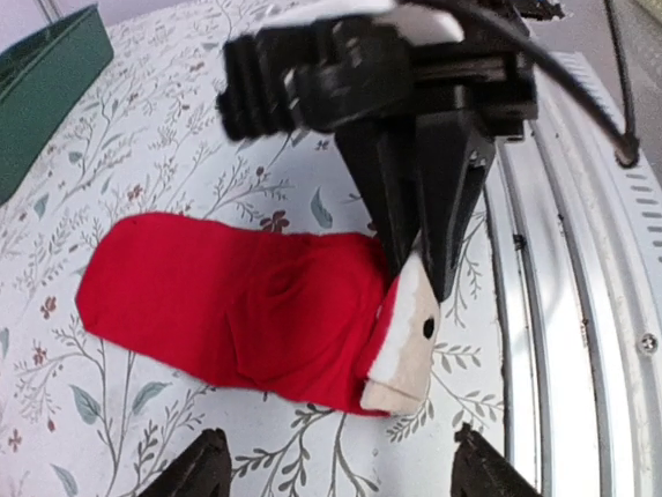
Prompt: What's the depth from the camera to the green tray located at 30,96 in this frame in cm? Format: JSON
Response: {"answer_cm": 31.2}

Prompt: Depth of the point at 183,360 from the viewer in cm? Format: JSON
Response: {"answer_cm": 18.3}

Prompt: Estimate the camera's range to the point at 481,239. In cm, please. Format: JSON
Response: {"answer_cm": 19.8}

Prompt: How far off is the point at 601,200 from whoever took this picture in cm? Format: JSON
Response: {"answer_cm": 19.8}

